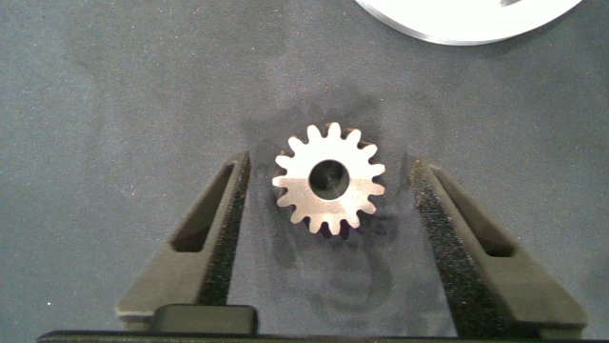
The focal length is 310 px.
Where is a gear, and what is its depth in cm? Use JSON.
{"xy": [326, 184], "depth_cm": 13.3}
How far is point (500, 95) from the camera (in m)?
0.136
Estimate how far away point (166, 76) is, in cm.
13.1
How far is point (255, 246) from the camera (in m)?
0.143
